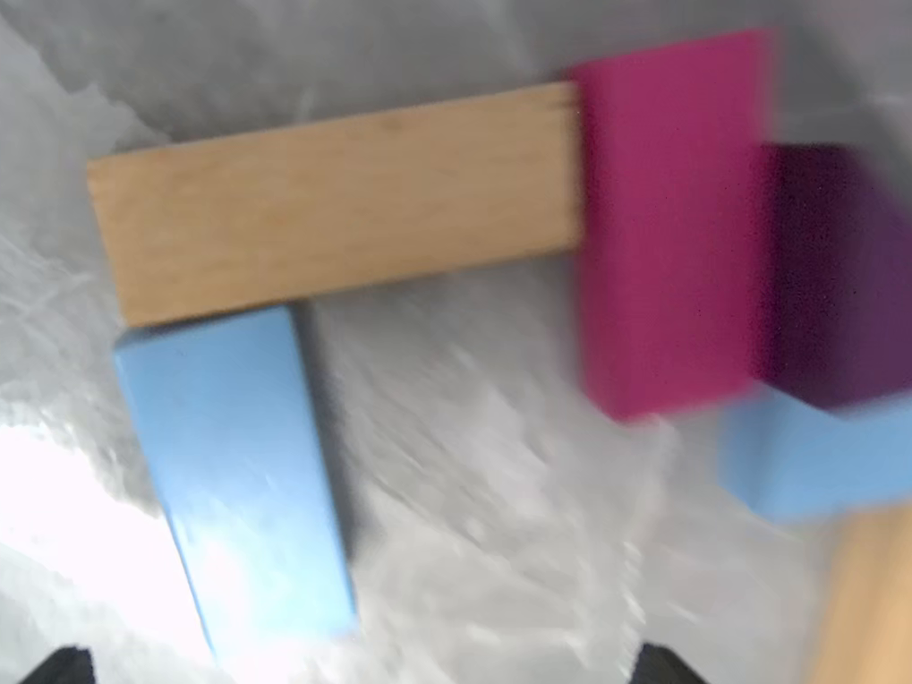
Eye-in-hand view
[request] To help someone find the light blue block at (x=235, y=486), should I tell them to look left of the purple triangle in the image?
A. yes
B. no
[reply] A
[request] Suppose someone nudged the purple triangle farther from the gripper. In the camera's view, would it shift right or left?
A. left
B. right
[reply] B
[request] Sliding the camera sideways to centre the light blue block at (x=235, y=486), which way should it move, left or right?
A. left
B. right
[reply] A
